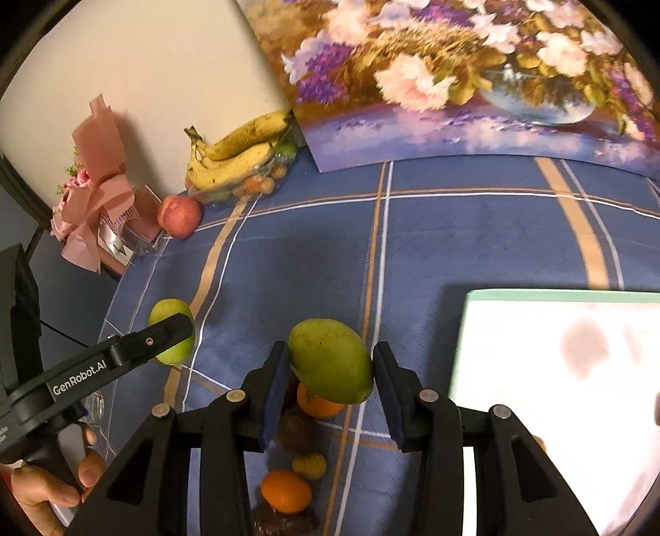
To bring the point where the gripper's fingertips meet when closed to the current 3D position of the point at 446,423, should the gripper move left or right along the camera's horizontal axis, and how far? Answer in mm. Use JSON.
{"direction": "right", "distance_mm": 33}

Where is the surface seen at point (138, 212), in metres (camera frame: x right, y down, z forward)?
(-0.370, -0.138, 0.378)

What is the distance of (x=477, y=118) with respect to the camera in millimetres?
202

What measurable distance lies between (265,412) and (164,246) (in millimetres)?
496

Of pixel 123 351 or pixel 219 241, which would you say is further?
pixel 219 241

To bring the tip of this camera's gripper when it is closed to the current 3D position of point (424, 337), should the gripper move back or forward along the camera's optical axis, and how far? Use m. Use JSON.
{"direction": "forward", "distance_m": 0.047}

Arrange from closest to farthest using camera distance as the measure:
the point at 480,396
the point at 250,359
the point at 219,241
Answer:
the point at 480,396 → the point at 250,359 → the point at 219,241

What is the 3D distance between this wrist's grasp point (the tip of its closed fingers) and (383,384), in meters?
0.042

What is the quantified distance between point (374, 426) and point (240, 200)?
37.1cm

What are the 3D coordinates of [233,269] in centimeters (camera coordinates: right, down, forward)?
(-11.7, -1.7, 29.8)

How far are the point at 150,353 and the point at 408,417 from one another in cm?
14.4

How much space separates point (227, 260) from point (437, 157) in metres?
0.294

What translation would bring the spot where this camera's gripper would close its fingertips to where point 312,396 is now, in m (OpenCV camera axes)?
(-0.012, 0.040, 0.031)

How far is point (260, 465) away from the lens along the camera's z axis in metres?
0.171

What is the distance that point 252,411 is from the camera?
0.070 meters

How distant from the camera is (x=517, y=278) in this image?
6.28 inches

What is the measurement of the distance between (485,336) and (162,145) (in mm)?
636

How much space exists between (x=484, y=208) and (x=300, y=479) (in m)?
0.276

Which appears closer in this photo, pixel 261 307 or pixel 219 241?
pixel 261 307

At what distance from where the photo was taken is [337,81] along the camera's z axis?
220 millimetres

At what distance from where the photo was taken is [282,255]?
0.274 meters

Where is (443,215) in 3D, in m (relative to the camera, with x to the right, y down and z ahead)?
(0.109, -0.065, 0.216)

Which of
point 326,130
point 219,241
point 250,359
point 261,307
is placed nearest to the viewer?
point 250,359

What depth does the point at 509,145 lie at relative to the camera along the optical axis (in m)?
0.209

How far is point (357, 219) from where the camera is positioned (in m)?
0.254

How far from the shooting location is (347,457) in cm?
15.4

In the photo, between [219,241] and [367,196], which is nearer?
[367,196]
